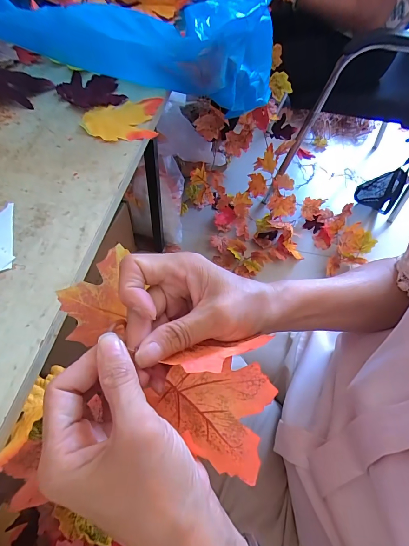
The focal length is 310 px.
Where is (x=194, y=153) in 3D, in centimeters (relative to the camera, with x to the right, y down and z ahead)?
(-4.0, -45.4, 117.7)

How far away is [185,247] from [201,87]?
825 mm

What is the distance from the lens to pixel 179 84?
39.7 cm

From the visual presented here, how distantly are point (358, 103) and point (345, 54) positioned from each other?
238 millimetres

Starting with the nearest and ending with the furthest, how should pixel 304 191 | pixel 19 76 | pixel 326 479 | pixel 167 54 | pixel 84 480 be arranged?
pixel 84 480, pixel 326 479, pixel 167 54, pixel 19 76, pixel 304 191

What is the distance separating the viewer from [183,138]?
1.107 m

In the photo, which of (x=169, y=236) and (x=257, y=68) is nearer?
(x=257, y=68)

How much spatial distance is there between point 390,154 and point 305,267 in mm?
1050

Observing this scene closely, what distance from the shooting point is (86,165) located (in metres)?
0.327

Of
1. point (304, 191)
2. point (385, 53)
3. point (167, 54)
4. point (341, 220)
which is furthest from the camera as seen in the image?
point (304, 191)

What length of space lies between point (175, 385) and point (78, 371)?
5.7 centimetres

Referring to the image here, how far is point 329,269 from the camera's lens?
117.3 centimetres

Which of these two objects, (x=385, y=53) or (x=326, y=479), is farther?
(x=385, y=53)

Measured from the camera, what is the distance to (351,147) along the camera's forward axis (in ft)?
5.633

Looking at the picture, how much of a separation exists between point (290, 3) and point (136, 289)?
97.6 centimetres

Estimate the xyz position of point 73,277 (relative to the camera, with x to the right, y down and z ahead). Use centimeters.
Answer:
(-10.8, 0.4, 25.5)

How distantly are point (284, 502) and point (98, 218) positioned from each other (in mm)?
345

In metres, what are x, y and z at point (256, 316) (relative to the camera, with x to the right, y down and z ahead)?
(0.036, 0.029, 0.211)

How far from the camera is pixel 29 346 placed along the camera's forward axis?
0.223m

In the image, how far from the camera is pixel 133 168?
33.7 cm

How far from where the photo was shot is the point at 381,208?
4.309ft

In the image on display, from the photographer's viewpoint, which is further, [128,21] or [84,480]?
[128,21]

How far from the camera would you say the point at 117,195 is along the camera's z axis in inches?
12.22
